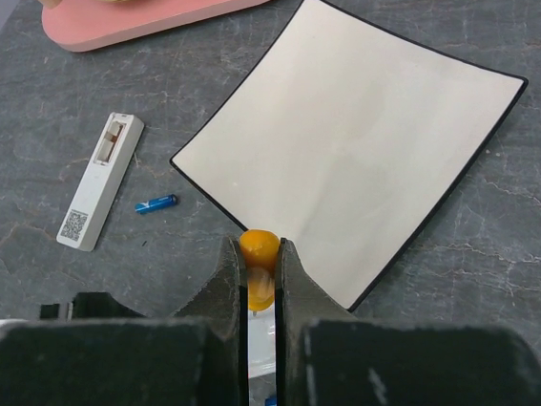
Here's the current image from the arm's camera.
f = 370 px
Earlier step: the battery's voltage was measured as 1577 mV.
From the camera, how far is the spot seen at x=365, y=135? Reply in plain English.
The camera's distance to the spot seen at x=365, y=135 comes out to 31.0 centimeters.
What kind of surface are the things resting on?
A dark grey, stone-look surface with pale veins
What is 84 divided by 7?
12
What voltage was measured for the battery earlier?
1577 mV
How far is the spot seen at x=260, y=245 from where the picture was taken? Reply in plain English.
The depth of the spot seen at x=260, y=245 is 13.3 centimeters.
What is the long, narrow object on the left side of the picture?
It is a white, bar-shaped device with an open slot at one end and a QR code at the other.
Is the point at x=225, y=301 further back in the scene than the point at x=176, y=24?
No.
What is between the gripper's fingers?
A rounded orange object is between the gripper's fingers.
